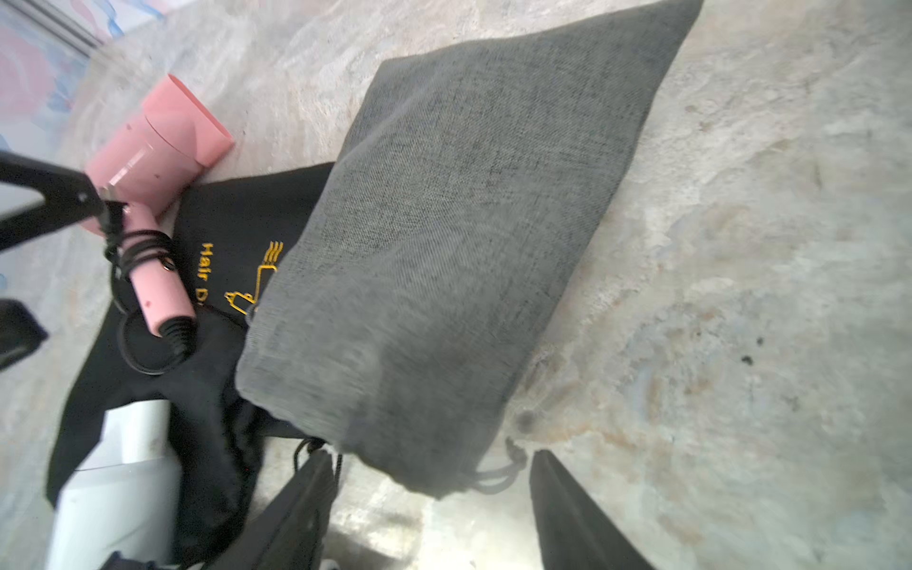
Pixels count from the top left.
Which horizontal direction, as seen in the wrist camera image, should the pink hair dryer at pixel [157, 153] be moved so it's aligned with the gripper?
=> Right
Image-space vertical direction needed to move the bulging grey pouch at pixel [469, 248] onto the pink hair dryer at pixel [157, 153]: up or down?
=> Up
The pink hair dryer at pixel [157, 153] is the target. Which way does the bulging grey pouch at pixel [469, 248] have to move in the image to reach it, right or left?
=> Left
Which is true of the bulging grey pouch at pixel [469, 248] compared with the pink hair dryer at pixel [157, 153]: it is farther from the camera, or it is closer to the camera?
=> Closer
